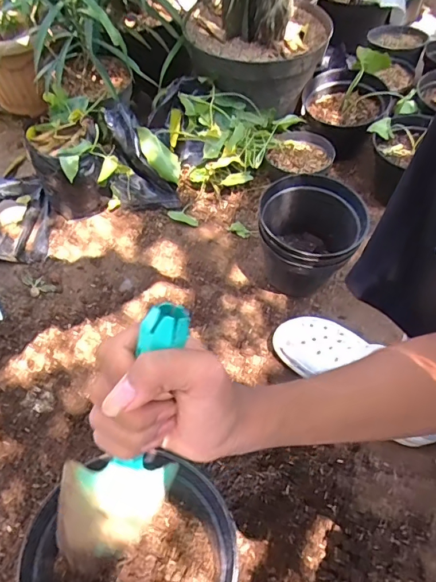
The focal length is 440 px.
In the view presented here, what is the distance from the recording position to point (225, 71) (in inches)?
35.56

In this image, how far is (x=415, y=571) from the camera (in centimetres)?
56.3

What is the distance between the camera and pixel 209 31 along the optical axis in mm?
946

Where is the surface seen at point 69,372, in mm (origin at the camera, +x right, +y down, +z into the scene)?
(-252, 138, 750)

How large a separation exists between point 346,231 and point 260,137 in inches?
10.89

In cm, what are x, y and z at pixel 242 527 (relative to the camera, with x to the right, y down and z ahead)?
(2.7, 25.8, 48.4)

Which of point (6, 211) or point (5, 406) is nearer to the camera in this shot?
point (5, 406)

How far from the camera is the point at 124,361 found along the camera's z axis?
0.827ft

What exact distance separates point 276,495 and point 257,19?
32.90 inches

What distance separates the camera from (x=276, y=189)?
0.778m

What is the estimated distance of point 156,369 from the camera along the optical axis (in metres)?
0.234

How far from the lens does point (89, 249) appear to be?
35.98 inches

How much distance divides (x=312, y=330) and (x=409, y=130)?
506 mm

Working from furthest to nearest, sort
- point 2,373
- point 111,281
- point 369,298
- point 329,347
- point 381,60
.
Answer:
point 381,60
point 111,281
point 2,373
point 329,347
point 369,298

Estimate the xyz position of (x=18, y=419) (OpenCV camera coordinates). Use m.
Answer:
(-0.314, 0.203, 0.697)

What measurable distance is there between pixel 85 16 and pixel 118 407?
34.64 inches

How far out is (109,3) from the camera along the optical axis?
0.999m

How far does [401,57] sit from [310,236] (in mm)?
572

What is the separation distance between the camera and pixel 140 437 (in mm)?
269

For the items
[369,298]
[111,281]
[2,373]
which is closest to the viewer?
[369,298]

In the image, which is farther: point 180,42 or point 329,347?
point 180,42

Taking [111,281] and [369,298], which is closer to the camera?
[369,298]

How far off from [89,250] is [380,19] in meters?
1.047
